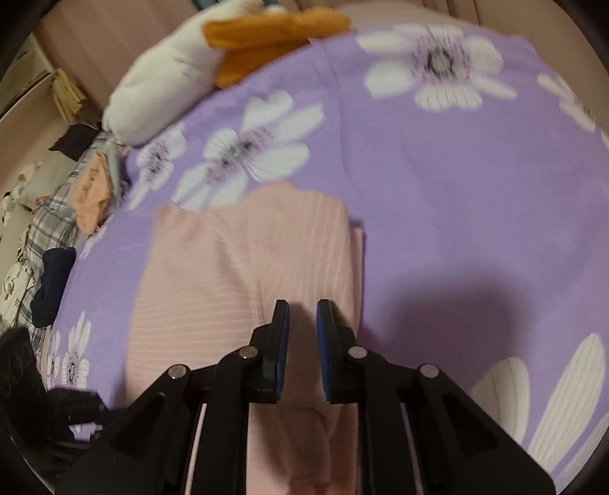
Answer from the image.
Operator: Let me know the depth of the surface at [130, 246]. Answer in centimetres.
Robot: Approximately 30.8 centimetres
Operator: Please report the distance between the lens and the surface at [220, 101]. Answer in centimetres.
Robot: Approximately 33.6 centimetres
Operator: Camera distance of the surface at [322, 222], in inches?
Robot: Approximately 5.7 inches
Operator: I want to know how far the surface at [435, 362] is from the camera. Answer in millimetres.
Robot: Approximately 95 millimetres
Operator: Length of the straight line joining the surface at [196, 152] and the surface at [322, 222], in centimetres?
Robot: Approximately 34.1 centimetres
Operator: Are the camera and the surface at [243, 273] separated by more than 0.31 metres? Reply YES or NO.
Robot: NO
